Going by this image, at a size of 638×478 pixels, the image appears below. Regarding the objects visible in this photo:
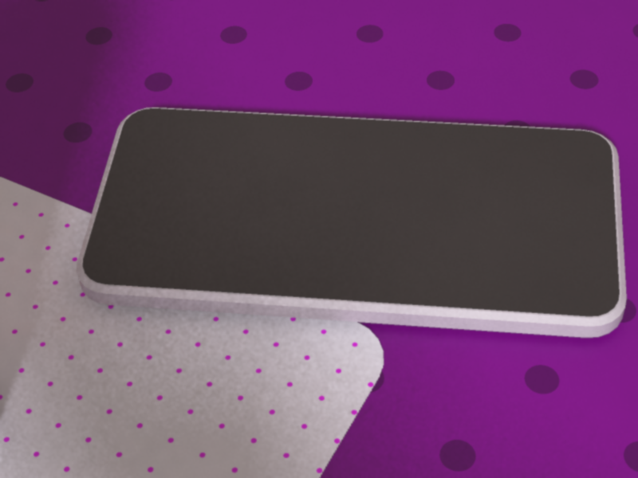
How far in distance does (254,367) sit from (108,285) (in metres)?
0.046

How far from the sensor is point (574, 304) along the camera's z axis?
0.323 meters

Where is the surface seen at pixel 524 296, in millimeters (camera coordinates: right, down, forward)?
(54, 15, 325)

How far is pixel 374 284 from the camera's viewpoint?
1.080ft

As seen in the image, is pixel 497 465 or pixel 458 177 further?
pixel 458 177

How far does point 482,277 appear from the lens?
0.329 m

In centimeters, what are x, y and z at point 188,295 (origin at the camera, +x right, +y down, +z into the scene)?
(-3.5, 1.5, 33.0)

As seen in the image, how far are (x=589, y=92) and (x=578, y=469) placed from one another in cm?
13.4

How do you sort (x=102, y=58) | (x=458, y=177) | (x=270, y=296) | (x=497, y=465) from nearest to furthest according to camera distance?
(x=497, y=465)
(x=270, y=296)
(x=458, y=177)
(x=102, y=58)

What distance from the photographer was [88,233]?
0.345 meters

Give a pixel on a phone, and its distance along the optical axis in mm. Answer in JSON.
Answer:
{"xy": [360, 221], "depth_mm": 344}

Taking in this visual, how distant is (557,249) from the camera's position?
0.335 m

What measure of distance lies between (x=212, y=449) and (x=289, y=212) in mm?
74

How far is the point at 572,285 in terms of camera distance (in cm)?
32.7

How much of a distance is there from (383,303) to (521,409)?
0.146 ft

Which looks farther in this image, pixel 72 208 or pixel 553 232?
pixel 72 208

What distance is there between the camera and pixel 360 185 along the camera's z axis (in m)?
0.352

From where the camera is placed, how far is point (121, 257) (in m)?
0.338
